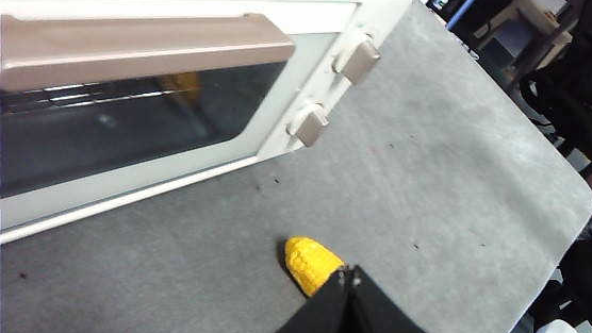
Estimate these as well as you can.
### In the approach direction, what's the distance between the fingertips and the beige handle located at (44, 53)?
5.5 cm

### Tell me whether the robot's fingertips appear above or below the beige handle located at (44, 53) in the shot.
below

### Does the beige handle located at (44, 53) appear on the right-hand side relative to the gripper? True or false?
false

